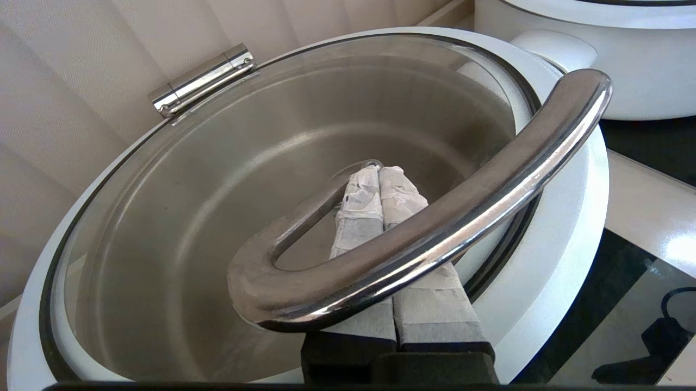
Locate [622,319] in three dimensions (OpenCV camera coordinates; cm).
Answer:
(20.4, 8.7, 25.9)

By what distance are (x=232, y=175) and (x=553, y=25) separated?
340 millimetres

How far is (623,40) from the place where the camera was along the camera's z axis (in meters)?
0.302

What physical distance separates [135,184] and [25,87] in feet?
0.484

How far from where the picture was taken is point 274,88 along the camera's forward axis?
0.342 m

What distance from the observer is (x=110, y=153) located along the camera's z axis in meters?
0.378

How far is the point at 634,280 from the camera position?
0.272 m

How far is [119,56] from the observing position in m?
0.339

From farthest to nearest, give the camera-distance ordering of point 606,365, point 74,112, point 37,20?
point 74,112
point 37,20
point 606,365

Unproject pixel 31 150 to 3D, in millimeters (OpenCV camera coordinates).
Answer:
(-307, -50, 336)

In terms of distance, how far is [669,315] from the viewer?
0.253 m

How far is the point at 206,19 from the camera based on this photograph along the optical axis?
363mm

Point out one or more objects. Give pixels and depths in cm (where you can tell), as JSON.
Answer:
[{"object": "lid", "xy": [233, 178], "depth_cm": 35.0}, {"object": "arched steel handle", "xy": [467, 214]}]

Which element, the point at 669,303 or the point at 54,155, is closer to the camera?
the point at 669,303

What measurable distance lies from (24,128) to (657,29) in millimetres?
558

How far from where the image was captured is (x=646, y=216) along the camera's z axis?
300 mm

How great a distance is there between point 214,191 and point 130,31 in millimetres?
173

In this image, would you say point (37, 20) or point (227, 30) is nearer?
point (37, 20)
